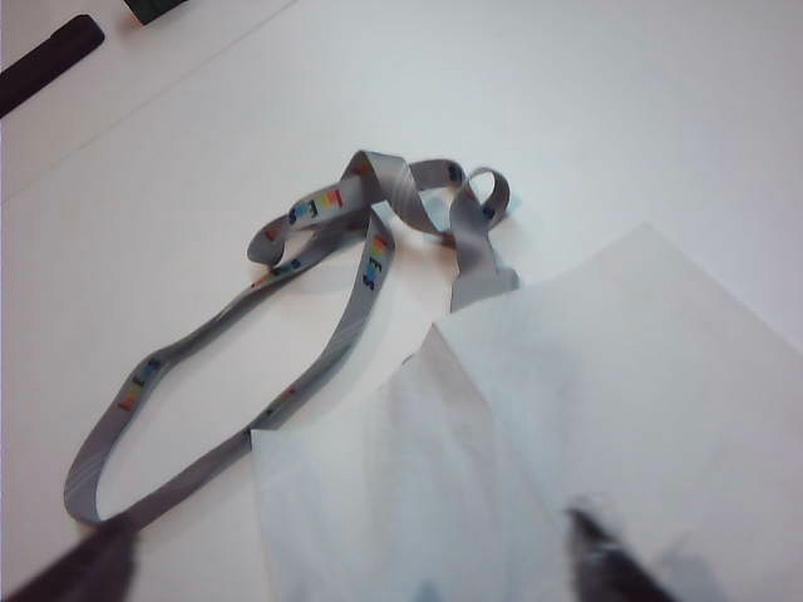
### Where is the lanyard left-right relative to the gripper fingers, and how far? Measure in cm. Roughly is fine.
Left by 3 centimetres

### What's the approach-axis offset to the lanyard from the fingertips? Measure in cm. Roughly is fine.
About 18 centimetres

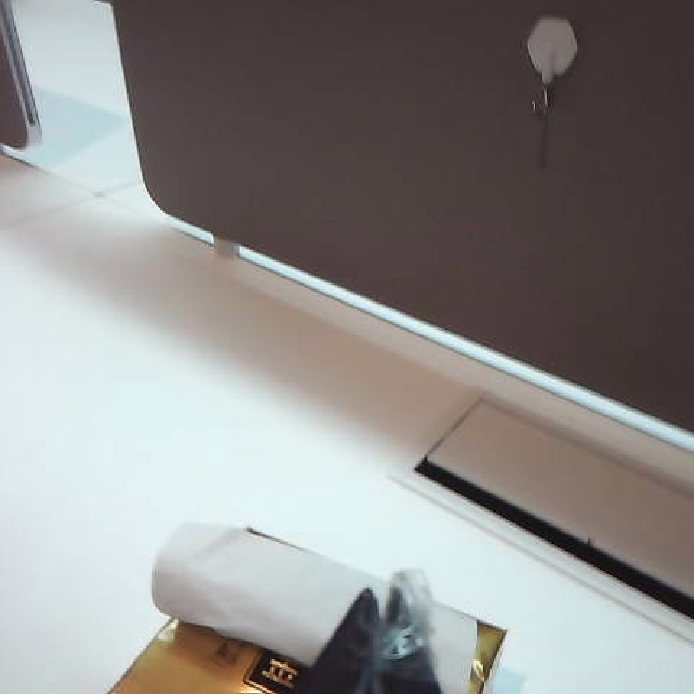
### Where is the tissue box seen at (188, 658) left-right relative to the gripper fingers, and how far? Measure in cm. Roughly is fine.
Left by 10 centimetres

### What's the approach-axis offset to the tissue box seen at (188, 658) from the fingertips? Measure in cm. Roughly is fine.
About 9 centimetres

